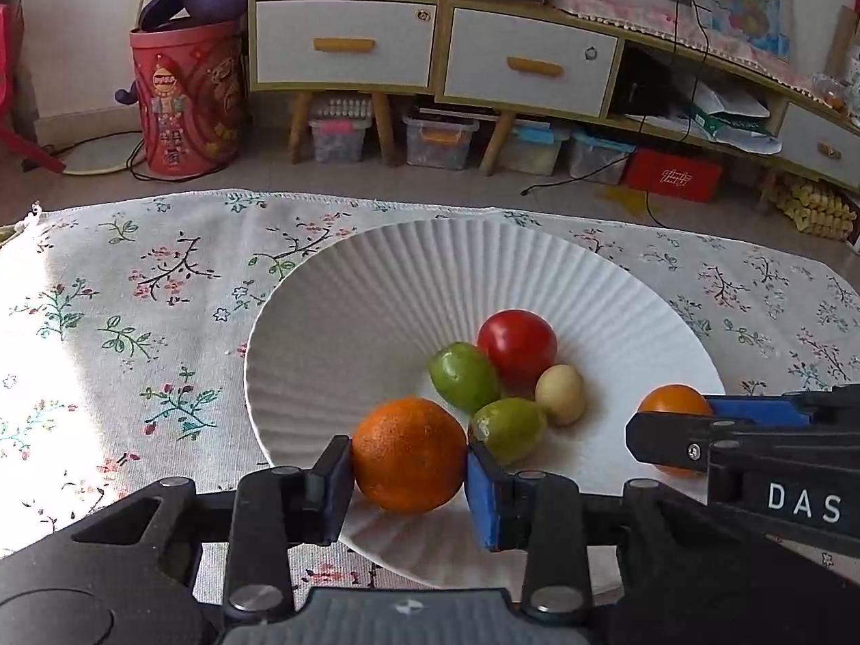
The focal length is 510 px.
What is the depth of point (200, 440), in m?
0.202
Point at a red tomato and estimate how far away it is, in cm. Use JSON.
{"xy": [518, 342], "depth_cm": 22.6}
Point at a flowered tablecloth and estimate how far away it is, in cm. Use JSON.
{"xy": [82, 310], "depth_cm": 24.5}
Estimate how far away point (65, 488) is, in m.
0.173
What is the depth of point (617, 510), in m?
0.091
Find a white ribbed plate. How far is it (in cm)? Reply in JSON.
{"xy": [423, 275], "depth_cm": 26.4}
